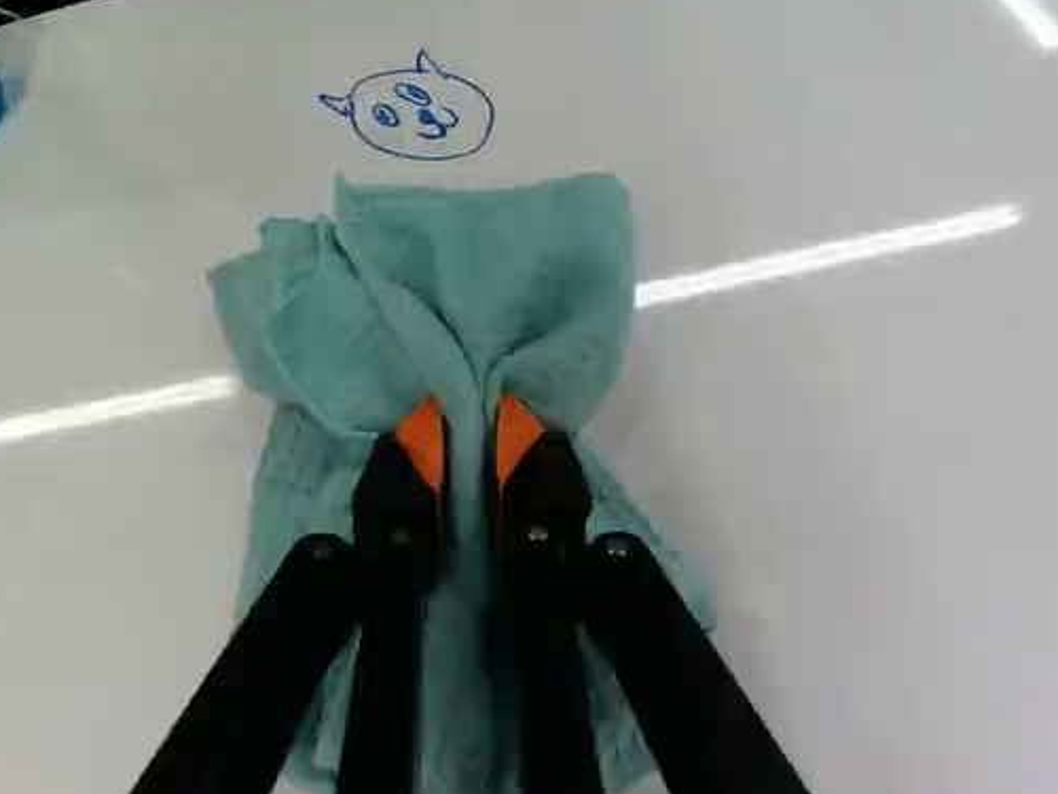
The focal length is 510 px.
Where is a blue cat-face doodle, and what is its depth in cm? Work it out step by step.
Position in the image: (420, 117)
Edge pixels: (362, 141), (479, 87)
Apparent span = √((479 − 362)² + (141 − 87)²) = 129 px
Physical span ≈ 7.4 cm
Depth = focal length × physical span / apparent span = 510 × 7.4 / 129 = 29.3 cm
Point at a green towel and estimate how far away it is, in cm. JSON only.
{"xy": [481, 261], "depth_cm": 17.7}
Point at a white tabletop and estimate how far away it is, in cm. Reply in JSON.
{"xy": [891, 439], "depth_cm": 19.7}
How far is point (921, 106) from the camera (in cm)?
25.5
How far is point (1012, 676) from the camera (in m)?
0.164
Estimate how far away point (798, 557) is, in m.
0.184
